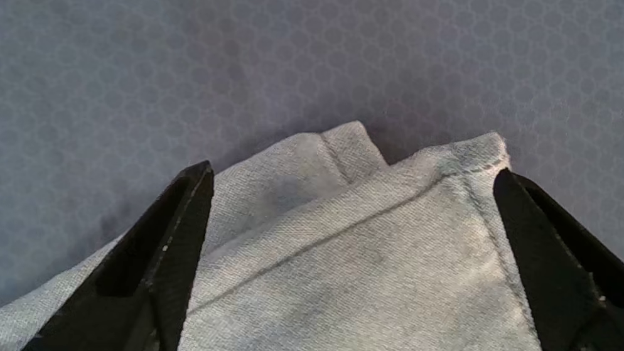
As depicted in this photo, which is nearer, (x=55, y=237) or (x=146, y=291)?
(x=146, y=291)

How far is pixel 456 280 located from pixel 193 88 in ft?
0.428

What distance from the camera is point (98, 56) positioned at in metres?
0.160

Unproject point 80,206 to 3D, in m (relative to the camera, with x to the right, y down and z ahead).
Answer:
(-0.091, 0.012, 0.160)

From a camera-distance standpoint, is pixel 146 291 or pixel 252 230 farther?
pixel 252 230

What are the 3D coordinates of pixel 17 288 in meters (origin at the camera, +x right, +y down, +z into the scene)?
(-0.114, 0.044, 0.157)

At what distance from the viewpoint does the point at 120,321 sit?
0.068m

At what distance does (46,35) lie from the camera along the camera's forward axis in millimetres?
159

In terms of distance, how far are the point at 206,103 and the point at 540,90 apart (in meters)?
0.134

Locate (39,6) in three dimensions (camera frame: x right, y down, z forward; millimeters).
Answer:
(-106, -66, 159)

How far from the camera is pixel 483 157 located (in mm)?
153

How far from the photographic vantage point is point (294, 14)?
16.4 centimetres

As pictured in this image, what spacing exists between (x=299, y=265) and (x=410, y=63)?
0.298 ft

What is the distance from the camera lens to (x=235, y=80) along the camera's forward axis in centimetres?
16.2

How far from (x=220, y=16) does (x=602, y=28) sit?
15.5 cm

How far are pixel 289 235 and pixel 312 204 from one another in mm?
14

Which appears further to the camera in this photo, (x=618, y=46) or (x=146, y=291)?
(x=618, y=46)

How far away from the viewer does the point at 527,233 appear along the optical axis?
0.318ft

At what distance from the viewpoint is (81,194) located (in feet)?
0.524

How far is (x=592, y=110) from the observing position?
0.529 feet

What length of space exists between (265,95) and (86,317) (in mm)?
112
